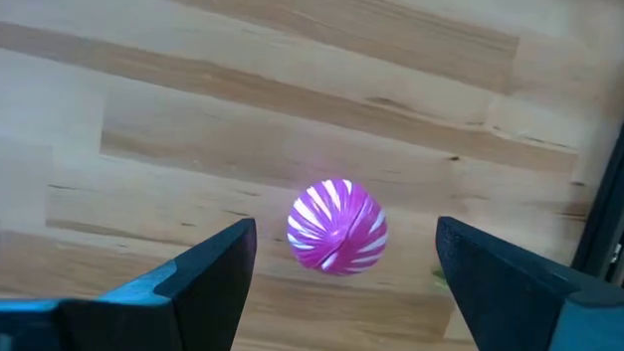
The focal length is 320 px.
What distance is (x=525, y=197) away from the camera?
22.5cm

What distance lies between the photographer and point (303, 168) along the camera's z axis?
0.19 metres

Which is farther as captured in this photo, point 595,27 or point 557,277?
point 595,27

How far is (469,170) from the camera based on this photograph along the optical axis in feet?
0.70

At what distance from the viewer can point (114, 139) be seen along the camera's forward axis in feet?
0.57

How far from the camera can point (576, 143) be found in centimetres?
22.4

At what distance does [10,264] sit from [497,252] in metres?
0.24

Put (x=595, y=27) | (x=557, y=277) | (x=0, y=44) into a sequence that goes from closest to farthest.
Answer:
(x=557, y=277) < (x=0, y=44) < (x=595, y=27)

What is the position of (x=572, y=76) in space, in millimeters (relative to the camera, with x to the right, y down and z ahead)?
(176, -67, 213)

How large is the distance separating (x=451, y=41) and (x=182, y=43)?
0.15 m

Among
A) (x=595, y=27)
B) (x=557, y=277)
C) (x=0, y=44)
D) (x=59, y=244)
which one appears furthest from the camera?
(x=595, y=27)

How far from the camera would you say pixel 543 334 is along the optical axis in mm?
62

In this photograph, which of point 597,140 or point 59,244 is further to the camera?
point 597,140

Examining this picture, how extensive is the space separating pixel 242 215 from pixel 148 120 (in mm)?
73

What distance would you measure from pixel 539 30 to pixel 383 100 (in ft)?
0.37

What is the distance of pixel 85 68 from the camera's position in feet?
0.54

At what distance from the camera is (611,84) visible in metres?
0.22

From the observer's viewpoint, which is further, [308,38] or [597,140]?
[597,140]

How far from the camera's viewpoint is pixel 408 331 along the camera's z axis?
0.23 meters

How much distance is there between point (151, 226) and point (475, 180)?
206 millimetres

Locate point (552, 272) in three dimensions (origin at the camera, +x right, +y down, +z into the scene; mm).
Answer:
(51, 21, 67)

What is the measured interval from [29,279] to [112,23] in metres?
0.15

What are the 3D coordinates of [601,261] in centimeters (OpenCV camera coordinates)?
(20.8, 6.1, 22.7)
